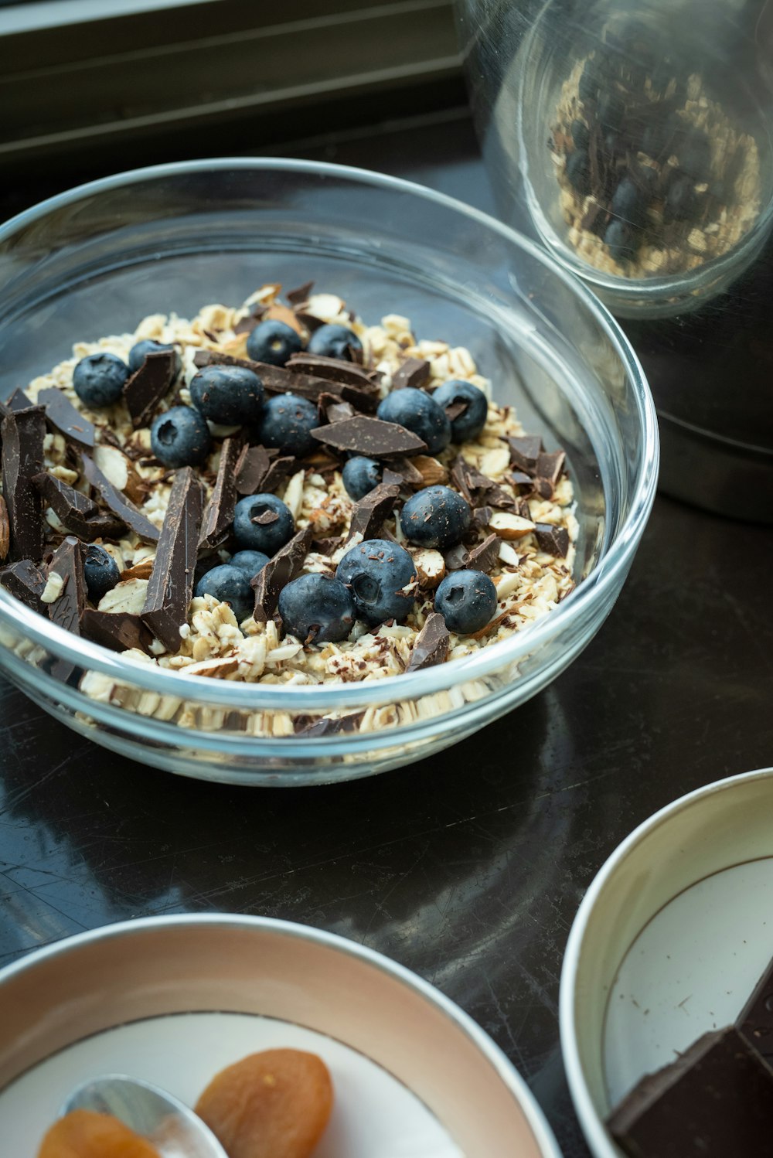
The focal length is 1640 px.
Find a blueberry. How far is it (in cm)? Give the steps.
Pixel: (379, 579)
Endpoints: (365, 539), (398, 621)
Span in the image = √((398 − 365)² + (621 − 539)²) = 88 px
Real span ≈ 1.7 cm
Distance from the camera = focal length × real span / span in the image = 1640 × 1.7 / 88 = 31.7 cm
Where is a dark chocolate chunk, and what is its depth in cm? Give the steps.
Pixel: (175, 562)
Endpoints: (165, 648), (188, 467)
Span in the image = √((188 − 165)² + (648 − 467)²) = 182 px
Real span ≈ 3.6 cm
Distance from the camera = focal length × real span / span in the image = 1640 × 3.6 / 182 = 32.4 cm
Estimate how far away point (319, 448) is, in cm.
35.7
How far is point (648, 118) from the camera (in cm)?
29.6
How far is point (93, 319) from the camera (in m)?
0.381
